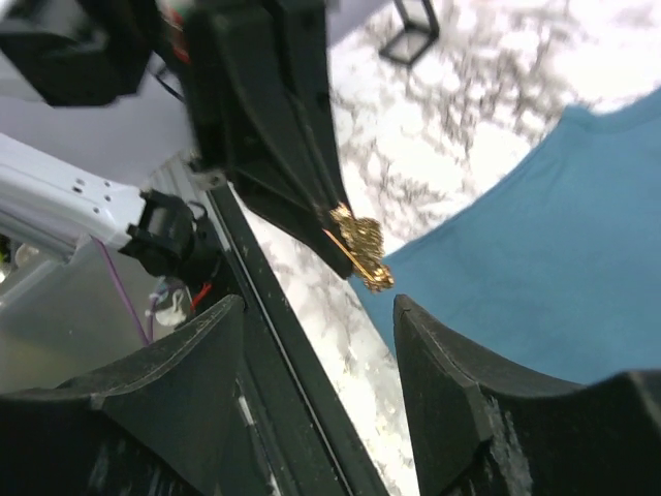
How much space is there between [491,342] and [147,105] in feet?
2.114

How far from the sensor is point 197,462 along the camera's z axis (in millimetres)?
98

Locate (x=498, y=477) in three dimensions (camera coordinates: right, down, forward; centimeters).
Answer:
(2.5, 3.5, 6.1)

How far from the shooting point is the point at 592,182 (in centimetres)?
41.7

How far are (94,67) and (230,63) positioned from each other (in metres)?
0.135

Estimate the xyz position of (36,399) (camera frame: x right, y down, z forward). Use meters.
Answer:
(-0.035, 0.018, 0.047)

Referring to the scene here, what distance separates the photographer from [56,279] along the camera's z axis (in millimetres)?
742

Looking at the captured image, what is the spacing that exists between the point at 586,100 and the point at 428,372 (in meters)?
0.501

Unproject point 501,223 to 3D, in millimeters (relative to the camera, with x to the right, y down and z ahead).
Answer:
(183, -29, 439)

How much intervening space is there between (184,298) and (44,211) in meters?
0.217

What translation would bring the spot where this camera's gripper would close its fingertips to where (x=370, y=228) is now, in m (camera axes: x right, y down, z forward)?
(0.021, -0.028, 0.018)

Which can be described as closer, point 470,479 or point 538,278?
point 470,479

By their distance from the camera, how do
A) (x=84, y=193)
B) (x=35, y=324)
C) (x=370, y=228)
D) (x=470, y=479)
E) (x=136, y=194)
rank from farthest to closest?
(x=35, y=324), (x=136, y=194), (x=84, y=193), (x=370, y=228), (x=470, y=479)

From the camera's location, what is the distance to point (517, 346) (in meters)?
0.378

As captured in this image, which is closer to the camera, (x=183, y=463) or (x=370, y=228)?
(x=183, y=463)

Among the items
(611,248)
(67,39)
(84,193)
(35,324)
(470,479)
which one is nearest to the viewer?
(470,479)

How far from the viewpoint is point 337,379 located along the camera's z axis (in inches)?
17.21

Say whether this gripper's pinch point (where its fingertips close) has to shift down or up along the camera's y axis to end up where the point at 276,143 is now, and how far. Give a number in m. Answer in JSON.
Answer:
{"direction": "up", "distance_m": 0.066}

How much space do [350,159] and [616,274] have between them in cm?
34.7

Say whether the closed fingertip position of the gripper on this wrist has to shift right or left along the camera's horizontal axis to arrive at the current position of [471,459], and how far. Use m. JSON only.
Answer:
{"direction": "right", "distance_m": 0.028}

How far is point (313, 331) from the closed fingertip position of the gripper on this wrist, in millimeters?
336

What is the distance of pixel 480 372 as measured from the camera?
7.6 cm

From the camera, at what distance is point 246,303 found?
1.761 ft

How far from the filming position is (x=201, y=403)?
3.98 inches

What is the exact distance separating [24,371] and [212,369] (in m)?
0.747

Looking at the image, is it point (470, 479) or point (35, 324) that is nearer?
point (470, 479)

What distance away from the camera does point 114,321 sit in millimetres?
625
